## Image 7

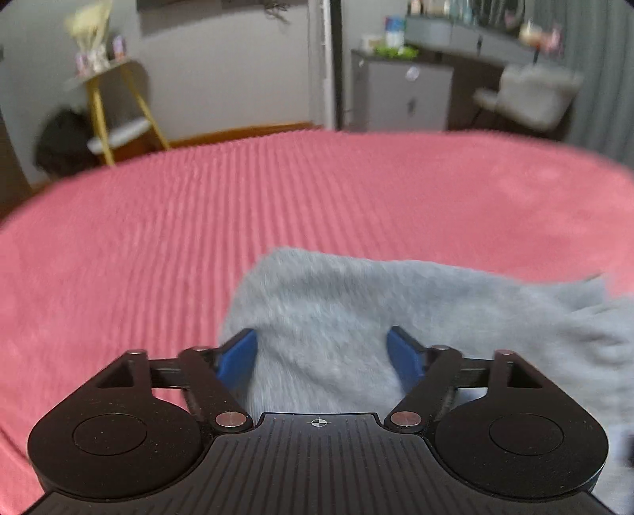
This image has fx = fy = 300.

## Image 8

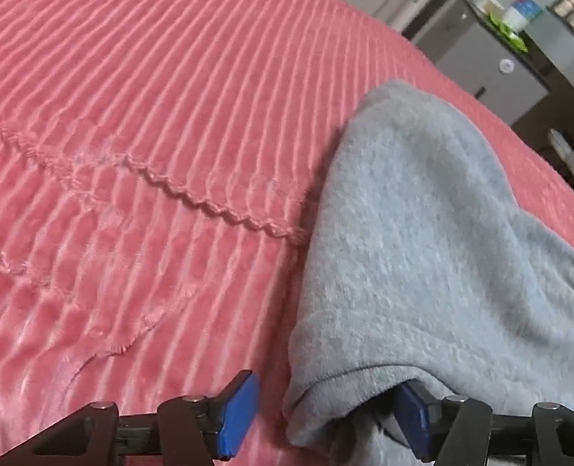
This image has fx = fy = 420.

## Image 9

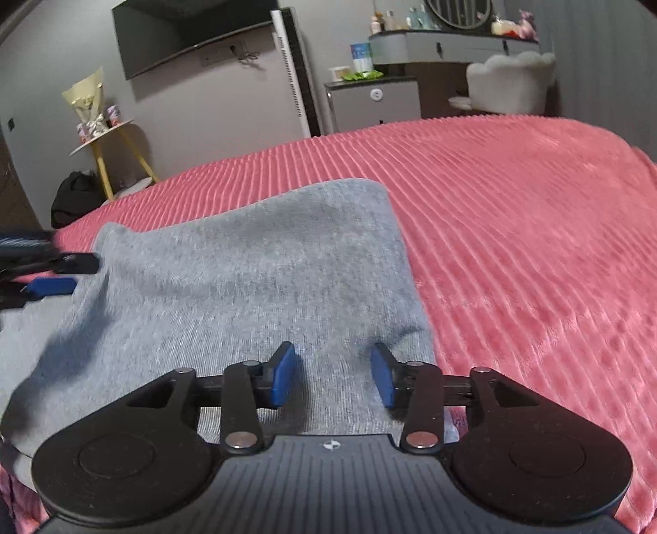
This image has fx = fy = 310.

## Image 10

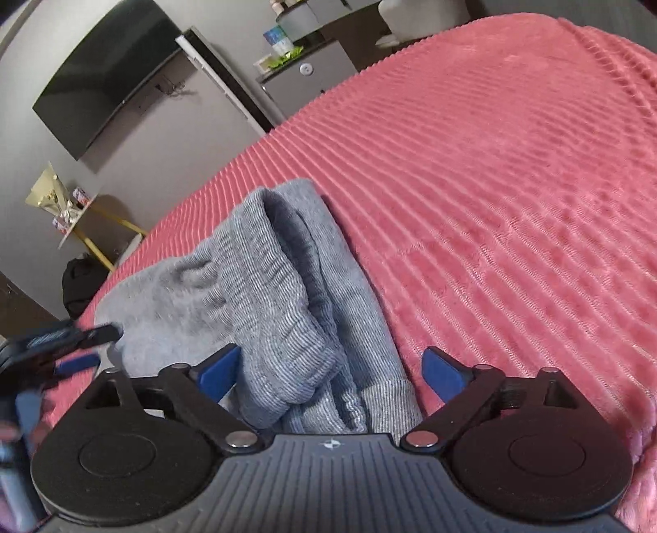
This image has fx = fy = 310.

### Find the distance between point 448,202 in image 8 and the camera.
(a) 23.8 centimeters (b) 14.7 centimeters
a

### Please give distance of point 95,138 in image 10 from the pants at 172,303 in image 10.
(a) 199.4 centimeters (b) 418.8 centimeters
a

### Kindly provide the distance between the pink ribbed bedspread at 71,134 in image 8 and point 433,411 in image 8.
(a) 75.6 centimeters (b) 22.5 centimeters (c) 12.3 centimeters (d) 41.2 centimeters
b

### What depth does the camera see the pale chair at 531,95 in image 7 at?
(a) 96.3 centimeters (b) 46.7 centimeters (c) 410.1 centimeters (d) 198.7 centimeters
a

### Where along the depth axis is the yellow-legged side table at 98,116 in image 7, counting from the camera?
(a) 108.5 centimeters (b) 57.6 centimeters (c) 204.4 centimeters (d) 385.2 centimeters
a

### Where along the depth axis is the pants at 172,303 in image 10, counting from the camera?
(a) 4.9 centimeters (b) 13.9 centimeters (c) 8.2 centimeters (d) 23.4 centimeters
d

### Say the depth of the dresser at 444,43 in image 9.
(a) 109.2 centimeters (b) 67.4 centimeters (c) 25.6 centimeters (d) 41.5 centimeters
a

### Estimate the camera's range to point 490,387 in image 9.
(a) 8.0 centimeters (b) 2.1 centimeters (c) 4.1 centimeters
a

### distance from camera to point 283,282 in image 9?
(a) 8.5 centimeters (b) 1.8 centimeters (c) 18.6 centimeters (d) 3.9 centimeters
c

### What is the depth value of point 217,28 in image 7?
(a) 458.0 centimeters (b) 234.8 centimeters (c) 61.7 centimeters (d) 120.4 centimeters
d

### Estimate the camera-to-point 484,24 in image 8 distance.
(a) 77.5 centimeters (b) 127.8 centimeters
b

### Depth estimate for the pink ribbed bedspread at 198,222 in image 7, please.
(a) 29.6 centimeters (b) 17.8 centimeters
a

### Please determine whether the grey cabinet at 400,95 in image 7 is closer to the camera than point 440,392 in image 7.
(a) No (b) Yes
a

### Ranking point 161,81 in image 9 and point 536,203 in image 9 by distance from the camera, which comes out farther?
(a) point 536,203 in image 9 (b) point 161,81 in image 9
b

